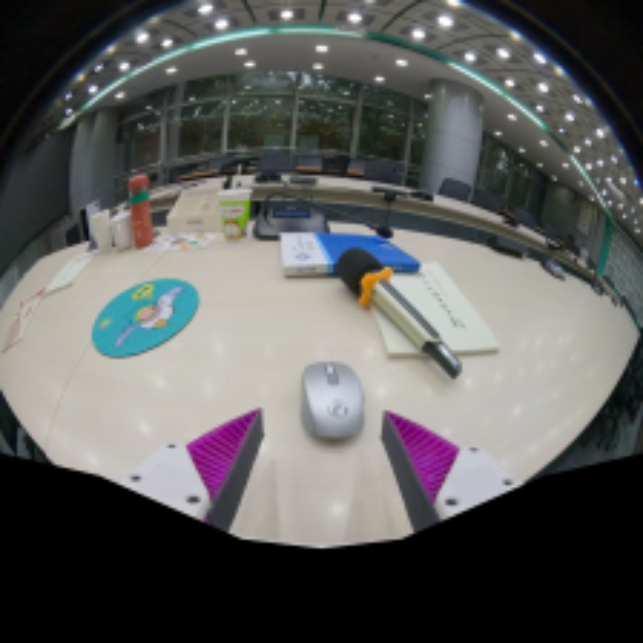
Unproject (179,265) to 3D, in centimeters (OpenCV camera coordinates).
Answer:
(-32.2, -12.5, 49.3)

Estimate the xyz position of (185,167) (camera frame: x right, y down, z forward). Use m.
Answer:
(-2.781, -3.108, 3.810)

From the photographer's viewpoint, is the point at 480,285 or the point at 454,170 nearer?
the point at 480,285

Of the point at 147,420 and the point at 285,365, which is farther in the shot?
the point at 285,365

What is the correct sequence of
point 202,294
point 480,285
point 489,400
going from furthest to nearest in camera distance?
point 480,285 → point 202,294 → point 489,400

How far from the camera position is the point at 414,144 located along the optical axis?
14.598 feet

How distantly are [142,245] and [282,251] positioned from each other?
1.520ft

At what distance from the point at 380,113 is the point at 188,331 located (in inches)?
235.43

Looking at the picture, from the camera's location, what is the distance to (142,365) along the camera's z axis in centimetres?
26.5

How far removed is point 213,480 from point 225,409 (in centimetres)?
17.2

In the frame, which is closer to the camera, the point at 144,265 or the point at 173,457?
the point at 173,457

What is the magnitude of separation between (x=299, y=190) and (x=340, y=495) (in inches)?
68.67

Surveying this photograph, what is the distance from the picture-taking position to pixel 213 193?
705 millimetres

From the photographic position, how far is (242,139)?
3.860 metres

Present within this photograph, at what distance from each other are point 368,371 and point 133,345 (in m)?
0.334

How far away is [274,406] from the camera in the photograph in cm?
25.2

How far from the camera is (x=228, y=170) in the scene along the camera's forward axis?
2262 mm

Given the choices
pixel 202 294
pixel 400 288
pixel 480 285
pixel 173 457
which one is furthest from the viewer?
pixel 480 285

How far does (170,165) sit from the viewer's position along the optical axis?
12.177ft

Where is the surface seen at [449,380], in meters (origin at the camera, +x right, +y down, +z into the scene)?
(0.169, 0.079, 0.298)

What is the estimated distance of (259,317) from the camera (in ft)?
1.216

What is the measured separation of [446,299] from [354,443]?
1.108 ft

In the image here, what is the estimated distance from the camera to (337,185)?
167.3 cm
